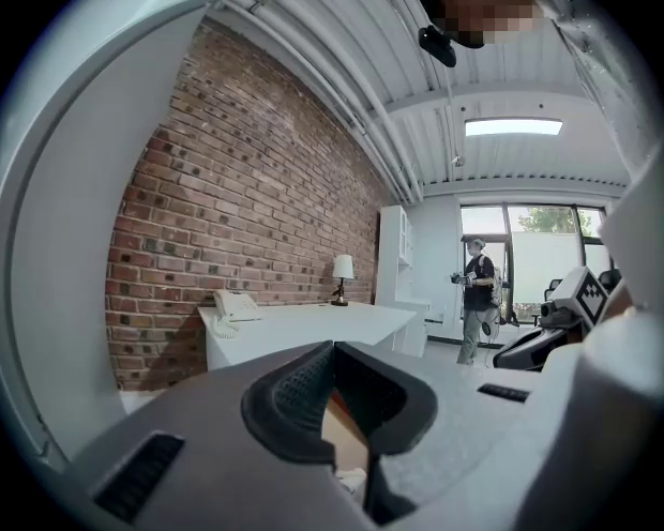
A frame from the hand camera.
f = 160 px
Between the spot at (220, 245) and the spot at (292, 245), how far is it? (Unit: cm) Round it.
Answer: My estimate is 43 cm.
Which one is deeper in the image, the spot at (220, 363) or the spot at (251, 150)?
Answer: It would be the spot at (251, 150).
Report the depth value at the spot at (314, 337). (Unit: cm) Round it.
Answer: Maybe 49 cm.
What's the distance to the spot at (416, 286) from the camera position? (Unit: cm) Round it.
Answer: Depth: 267 cm.
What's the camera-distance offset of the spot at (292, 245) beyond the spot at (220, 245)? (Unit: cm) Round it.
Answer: 34 cm, approximately.
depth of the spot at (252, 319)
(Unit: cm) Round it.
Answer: Estimated at 55 cm.
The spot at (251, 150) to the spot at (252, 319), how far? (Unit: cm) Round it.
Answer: Roughly 84 cm.
